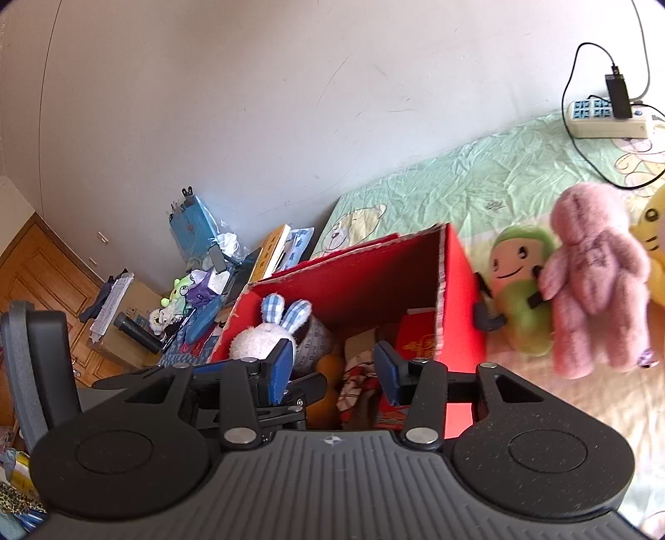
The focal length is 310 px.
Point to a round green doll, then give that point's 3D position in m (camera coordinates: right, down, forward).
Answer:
[519,290], at (0.162, 0.018, 0.237)

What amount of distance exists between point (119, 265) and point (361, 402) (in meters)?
1.938

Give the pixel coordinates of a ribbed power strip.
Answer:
(607, 121)

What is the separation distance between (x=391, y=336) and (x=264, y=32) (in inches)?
24.97

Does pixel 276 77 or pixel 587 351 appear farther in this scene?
pixel 276 77

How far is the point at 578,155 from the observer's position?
1.144 feet

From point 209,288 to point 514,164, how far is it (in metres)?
0.862

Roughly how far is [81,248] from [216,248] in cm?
173.4

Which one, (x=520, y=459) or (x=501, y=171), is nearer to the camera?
(x=520, y=459)

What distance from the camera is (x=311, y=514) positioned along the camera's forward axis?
0.037m

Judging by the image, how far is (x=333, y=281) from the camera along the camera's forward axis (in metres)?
0.356

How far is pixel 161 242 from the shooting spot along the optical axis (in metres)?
1.244

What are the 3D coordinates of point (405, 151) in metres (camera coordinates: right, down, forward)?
(0.160, -0.264, 0.646)

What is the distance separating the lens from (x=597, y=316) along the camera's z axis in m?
0.170

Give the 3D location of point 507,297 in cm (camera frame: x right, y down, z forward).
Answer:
(15.5, 2.5, 24.7)

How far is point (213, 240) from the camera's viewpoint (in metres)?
0.940

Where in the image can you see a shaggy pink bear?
(594, 278)

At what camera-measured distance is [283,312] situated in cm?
41.9

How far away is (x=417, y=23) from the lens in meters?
0.423
